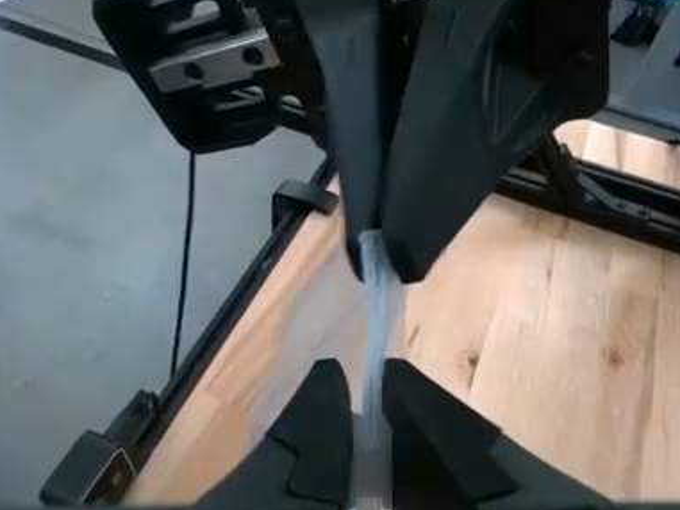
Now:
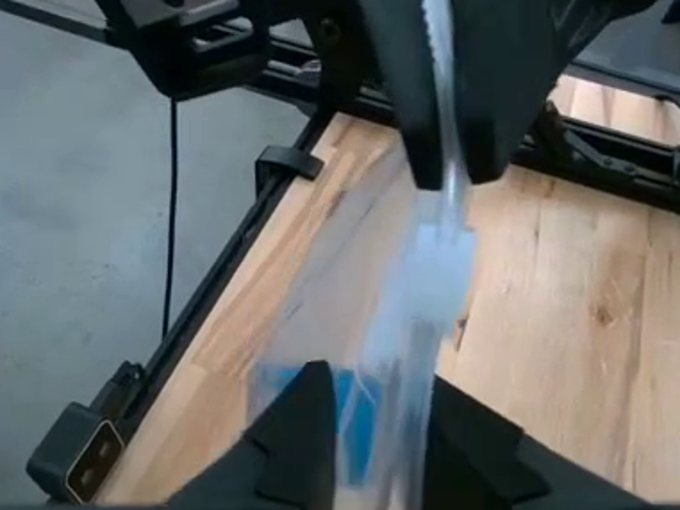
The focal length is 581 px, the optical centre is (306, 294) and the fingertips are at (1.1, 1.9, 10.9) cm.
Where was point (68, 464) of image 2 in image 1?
[82, 491]
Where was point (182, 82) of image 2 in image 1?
[201, 139]
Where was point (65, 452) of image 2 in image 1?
[79, 479]
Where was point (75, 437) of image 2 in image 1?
[89, 465]
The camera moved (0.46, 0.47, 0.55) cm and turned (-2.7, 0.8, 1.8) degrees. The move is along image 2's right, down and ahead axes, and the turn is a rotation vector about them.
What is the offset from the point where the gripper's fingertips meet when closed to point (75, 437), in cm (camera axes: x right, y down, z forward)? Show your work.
In image 1: (89, 465)
Lens distortion: small, but there's too little parallax to triangulate reliably
Depth ≈ 32.9 cm
Right of the camera ≈ -13.2 cm
Down from the camera ≈ 8.2 cm
Offset = (right, down, depth) - fingertips = (-13.2, 8.2, 32.9) - (1.1, 1.9, 10.9) = (-14.3, 6.3, 22.0) cm
Would closing now pinch that exact spot? no
